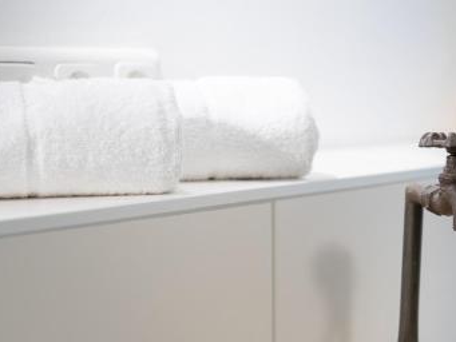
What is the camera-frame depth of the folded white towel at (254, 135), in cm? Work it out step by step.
Edges: (180, 128), (318, 128)
True size parallel to the image plane ≈ 15.7 cm
Size in the image = 318 - 180 = 138 px
Focal length ≈ 1050 px
Distance from the camera = focal length × true size / size in the image = 1050 × 15.7 / 138 = 119.5 cm
